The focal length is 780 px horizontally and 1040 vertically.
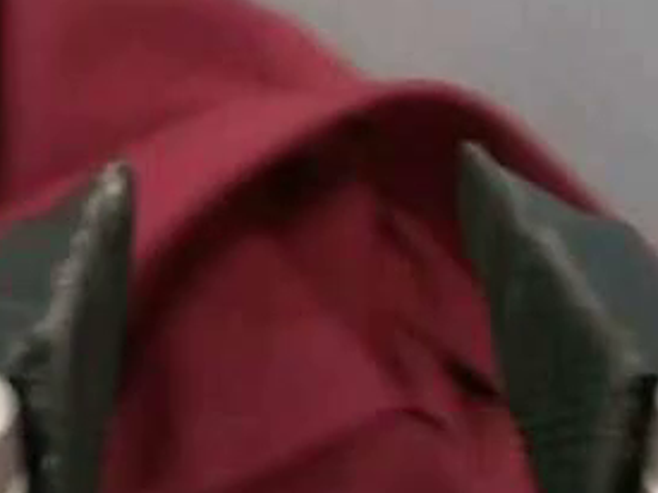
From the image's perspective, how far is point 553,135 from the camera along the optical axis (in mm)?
296

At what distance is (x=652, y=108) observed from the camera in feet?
1.039

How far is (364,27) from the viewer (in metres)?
0.285

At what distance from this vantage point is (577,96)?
1.006 ft

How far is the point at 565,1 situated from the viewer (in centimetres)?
32.2

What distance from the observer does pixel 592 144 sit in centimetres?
30.1
